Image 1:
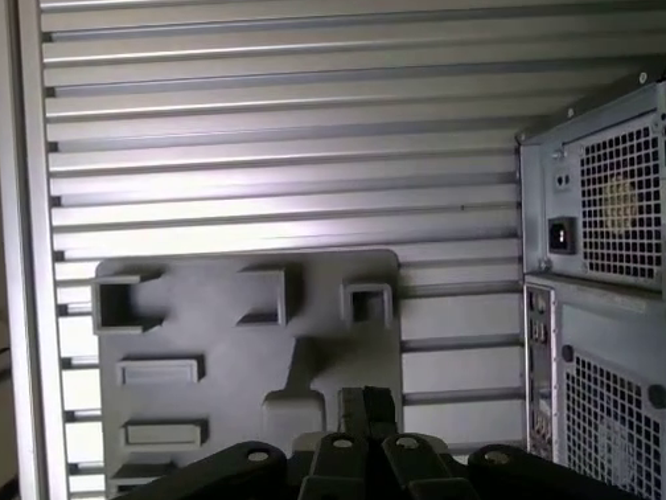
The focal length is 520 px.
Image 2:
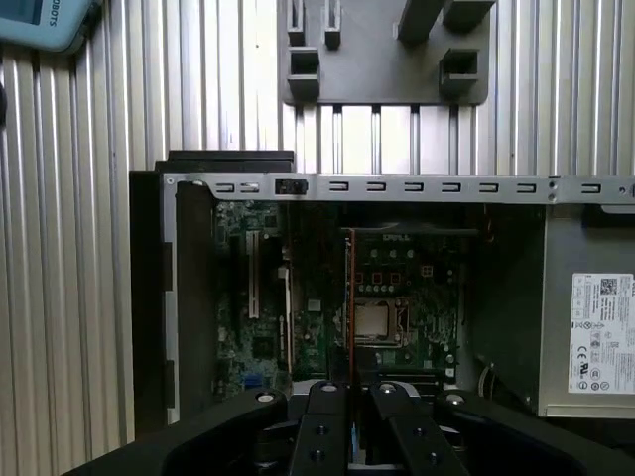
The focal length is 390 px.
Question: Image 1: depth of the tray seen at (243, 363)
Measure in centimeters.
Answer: approx. 37 cm

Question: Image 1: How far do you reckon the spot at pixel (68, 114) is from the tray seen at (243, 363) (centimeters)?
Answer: approx. 22 cm

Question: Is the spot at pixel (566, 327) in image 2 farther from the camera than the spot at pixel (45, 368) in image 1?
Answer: no

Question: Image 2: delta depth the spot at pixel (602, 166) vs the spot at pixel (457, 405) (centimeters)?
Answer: approx. 28 cm

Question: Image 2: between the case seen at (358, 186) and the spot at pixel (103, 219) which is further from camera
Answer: the spot at pixel (103, 219)

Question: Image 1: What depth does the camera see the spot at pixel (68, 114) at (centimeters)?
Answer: approx. 38 cm

